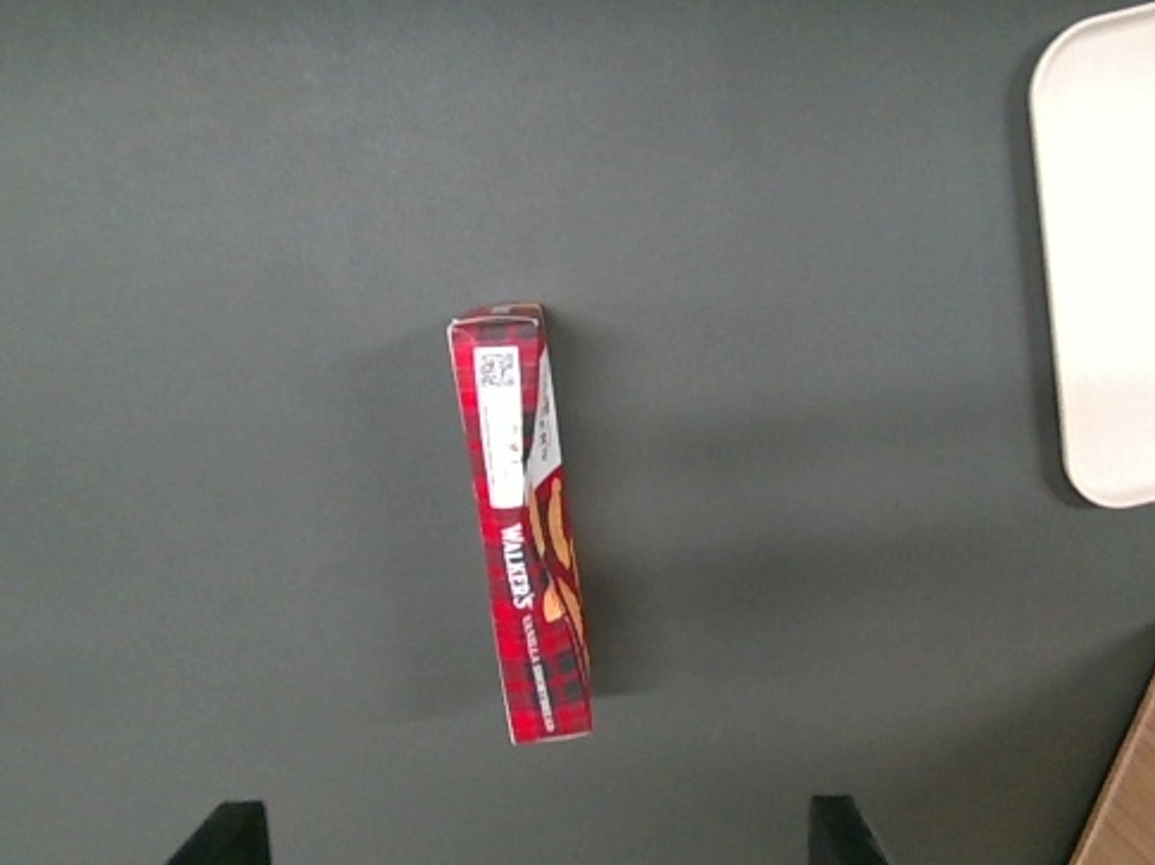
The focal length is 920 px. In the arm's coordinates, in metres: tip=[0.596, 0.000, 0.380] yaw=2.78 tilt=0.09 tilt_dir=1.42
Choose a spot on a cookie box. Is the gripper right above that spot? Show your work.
Cookie box: at (524, 521)
Going straight down, the gripper lands at: (562, 436)
Error right in the image ≈ -0.017 m
Error up in the image ≈ -0.023 m
Image right, in the arm's axes = (cos(yaw), sin(yaw)) = (cos(2.78), sin(2.78)) = (-0.935, 0.354)
Image up, in the arm's axes = (-sin(yaw), cos(yaw)) = (-0.354, -0.935)
Move = error right × image right + error up × image up = -0.017 × (-0.935, 0.354) + (-0.023) × (-0.354, -0.935) = (0.024, 0.015) m
New position = tip + move = (0.596, 0.000) + (0.024, 0.015) = (0.620, 0.015) m
Length of the move = √(0.024² + 0.015²) = 0.028 m
Lined up (within 0.02 m)? 0.028 ≥ 0.02, so no
